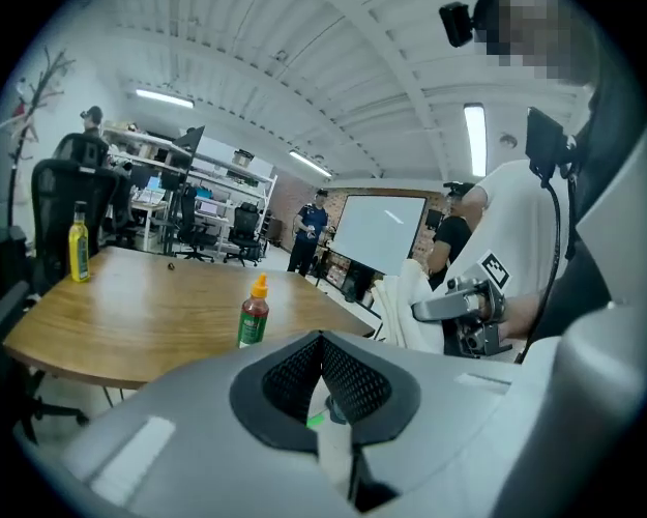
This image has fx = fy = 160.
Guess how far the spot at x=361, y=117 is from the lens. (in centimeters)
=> 194.2 cm.
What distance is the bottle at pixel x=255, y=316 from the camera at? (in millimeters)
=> 284 mm.
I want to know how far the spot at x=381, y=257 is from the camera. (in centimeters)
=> 167.9 cm.
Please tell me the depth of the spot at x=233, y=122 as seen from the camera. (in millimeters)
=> 2429 mm.
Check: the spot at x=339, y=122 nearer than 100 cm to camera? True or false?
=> False.
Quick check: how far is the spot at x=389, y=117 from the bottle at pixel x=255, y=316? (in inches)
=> 113.4 in.
